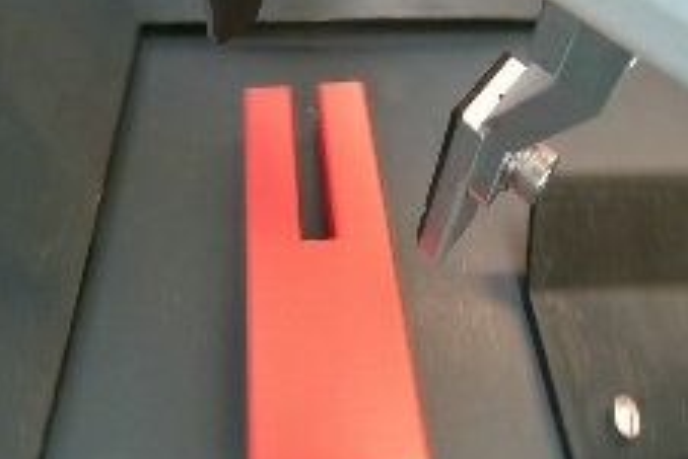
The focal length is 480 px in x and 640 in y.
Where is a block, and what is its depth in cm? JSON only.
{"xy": [336, 414], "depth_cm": 17.3}
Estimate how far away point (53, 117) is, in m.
0.230
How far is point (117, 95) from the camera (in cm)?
26.8
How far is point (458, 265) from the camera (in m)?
0.230
